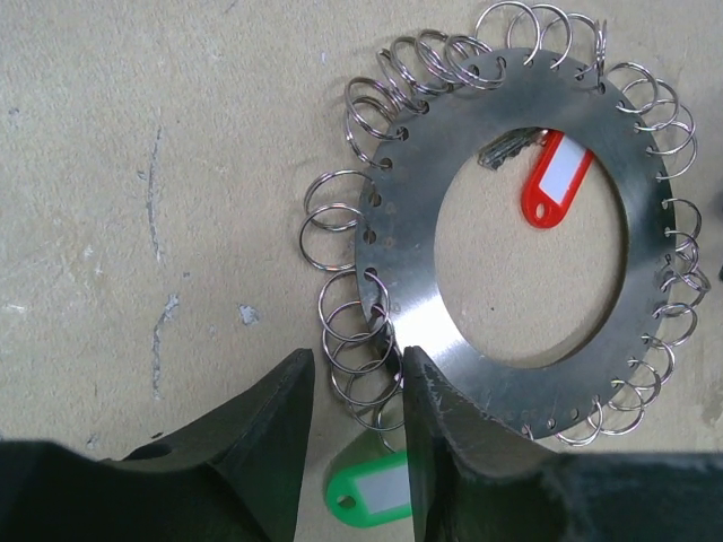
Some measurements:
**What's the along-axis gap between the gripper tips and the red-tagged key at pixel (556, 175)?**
6.5cm

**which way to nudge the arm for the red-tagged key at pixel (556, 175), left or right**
right

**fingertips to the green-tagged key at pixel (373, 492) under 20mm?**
no

